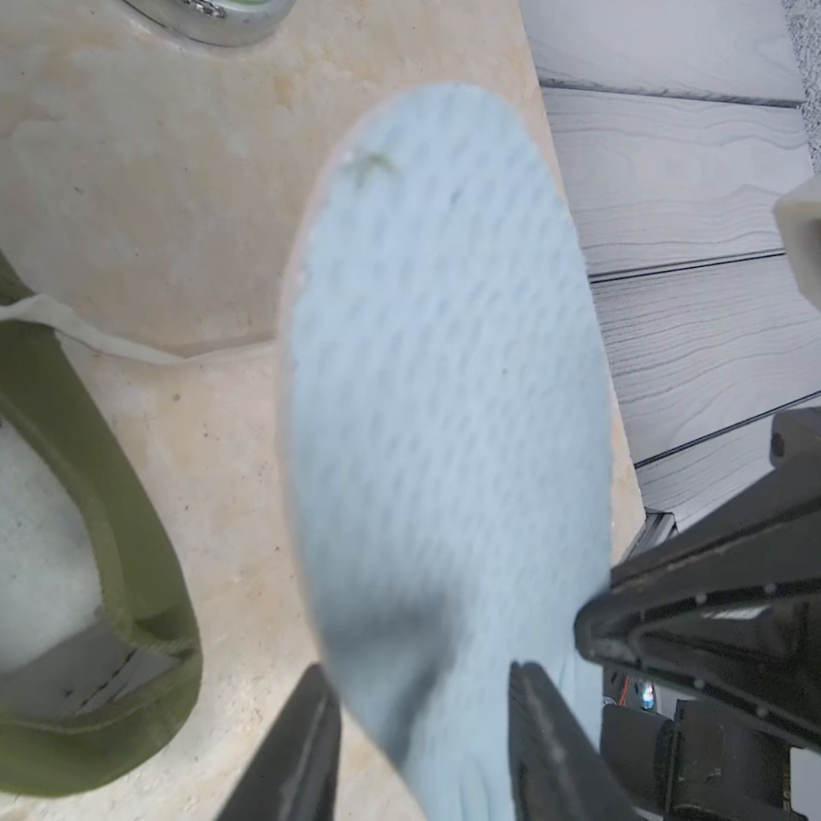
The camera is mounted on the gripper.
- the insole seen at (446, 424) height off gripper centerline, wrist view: up by 0.042 meters
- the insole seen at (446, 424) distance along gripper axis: 0.012 meters
